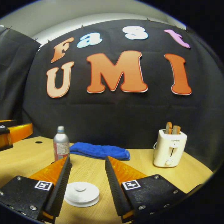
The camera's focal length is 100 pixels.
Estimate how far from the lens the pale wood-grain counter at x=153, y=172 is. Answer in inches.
around 11.6 in
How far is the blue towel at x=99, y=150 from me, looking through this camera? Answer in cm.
around 49.1 cm
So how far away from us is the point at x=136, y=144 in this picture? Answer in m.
around 0.563 m
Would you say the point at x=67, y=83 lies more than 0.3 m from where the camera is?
yep
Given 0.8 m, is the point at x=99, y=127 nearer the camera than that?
yep
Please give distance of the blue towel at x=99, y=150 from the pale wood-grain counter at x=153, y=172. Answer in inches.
around 12.3 in
